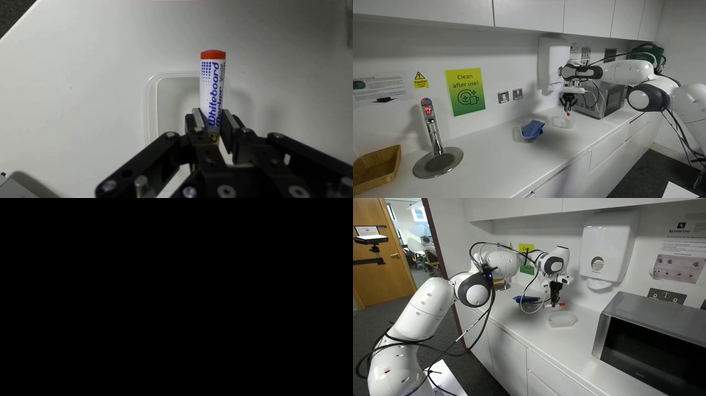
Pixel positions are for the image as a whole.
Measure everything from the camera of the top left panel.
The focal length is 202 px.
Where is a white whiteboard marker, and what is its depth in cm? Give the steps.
Pixel: (211, 91)
Edge pixels: (210, 132), (213, 49)
Size in the image = √((213 − 210)² + (132 − 49)²) = 83 px
True size ≈ 6.6 cm
Distance = focal length × true size / size in the image = 202 × 6.6 / 83 = 16.1 cm
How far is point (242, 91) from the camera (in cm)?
30.9
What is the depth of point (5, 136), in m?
0.306
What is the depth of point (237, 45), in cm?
29.0
